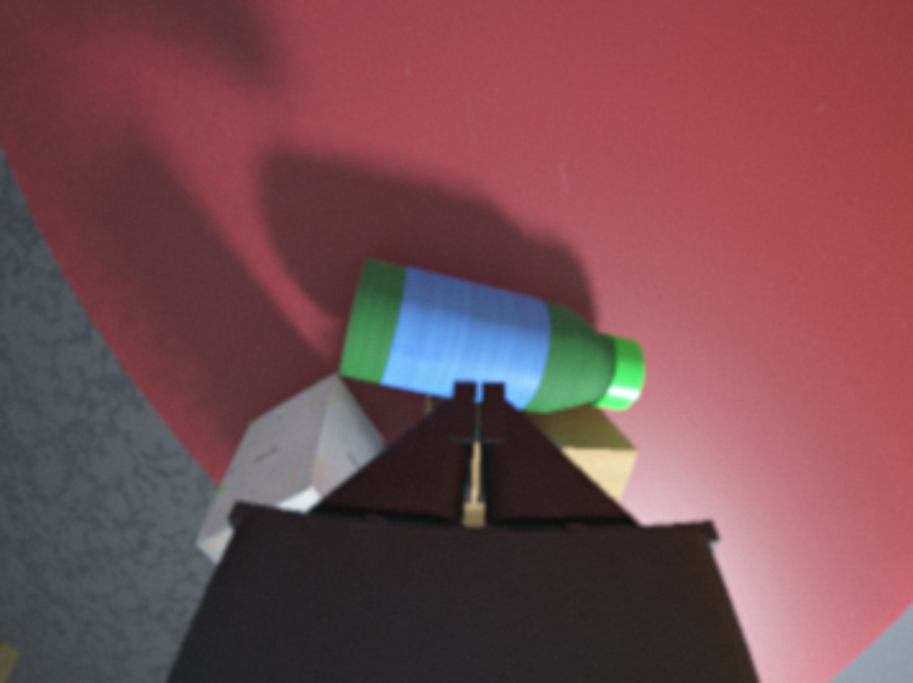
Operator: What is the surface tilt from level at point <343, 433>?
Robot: 90°
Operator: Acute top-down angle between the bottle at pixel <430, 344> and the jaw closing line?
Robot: 14°
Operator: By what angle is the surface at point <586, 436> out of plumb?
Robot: 1°
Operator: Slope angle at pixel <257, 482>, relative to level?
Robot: 90°
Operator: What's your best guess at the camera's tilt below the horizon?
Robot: 70°
